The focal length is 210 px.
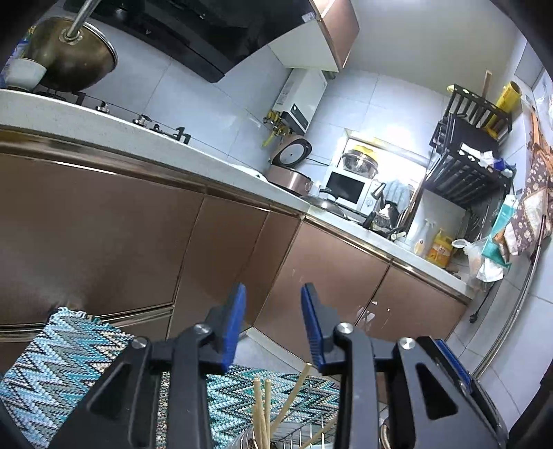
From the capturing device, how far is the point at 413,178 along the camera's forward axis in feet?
4.180

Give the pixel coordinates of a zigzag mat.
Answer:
(51, 362)

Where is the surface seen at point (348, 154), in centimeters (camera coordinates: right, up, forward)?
(53.7, 56.0, 137.9)

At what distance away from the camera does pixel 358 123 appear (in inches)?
54.93

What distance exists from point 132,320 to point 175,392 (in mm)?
479

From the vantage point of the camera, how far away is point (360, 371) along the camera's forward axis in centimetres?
6.0

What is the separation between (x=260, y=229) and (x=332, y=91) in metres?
1.516

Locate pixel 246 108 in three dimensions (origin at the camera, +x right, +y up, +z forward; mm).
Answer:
(-160, 734, 1093)

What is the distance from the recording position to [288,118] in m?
1.257

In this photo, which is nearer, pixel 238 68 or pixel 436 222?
pixel 238 68

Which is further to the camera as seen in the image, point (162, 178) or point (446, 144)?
point (446, 144)

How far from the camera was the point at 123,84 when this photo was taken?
0.506m

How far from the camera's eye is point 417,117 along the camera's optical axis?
117.4 cm

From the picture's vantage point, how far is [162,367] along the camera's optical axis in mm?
66

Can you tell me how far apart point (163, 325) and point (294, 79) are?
1.524 m

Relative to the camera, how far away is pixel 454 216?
3.403 feet

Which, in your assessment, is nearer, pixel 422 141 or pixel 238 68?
pixel 238 68

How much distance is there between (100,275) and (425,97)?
2.105 m
